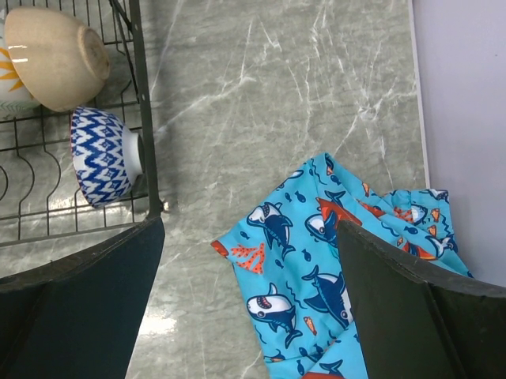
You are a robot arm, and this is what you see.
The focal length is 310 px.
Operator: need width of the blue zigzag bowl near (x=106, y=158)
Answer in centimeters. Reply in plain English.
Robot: Just about 6.6 cm.
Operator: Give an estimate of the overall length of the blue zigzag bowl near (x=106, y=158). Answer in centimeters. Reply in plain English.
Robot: My estimate is 10.0 cm.
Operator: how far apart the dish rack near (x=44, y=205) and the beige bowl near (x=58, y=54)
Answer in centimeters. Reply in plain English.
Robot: 19.7 cm or so.
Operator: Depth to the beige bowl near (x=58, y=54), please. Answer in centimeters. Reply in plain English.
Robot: 32.8 cm, roughly.
